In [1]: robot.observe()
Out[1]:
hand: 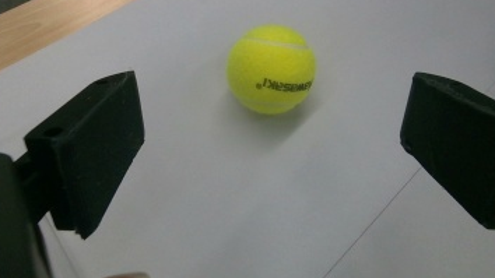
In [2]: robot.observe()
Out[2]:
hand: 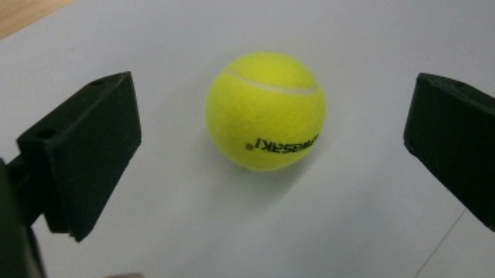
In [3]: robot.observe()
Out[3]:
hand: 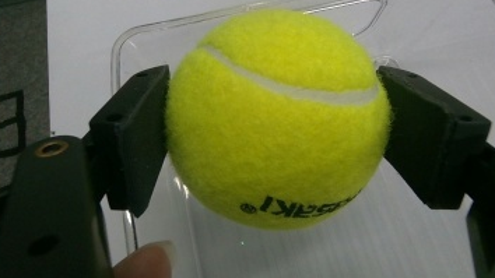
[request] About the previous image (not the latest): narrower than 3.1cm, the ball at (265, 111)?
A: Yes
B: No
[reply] B: No
